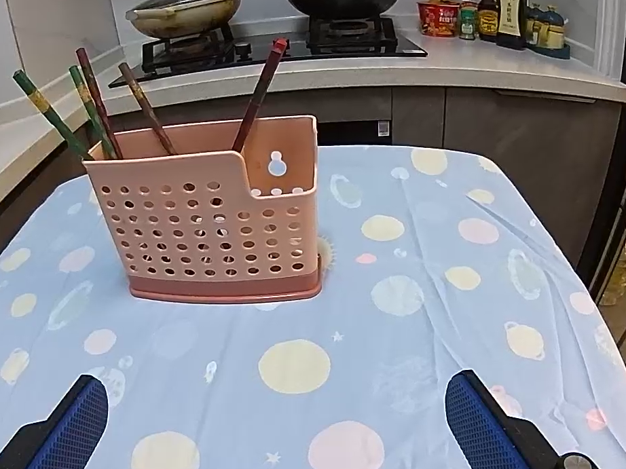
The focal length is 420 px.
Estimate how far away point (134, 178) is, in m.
0.306
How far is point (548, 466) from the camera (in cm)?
6.7
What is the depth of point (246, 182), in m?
0.302
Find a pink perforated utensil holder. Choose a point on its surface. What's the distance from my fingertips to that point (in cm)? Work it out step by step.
Where the fingertips would meet: at (281, 378), depth: about 12.9 cm
Pink perforated utensil holder: at (205, 224), depth: about 32.8 cm
Ahead = object depth - fingertip depth = 32.8 - 12.9 = 19.9 cm
Right of the fingertips: about -5.8 cm
Down from the fingertips: about -6.6 cm
Straight-line distance = sqrt(ahead^2 + right^2 + down^2) = sqrt(19.9^2 + (-5.8)^2 + (-6.6)^2) = 21.8 cm
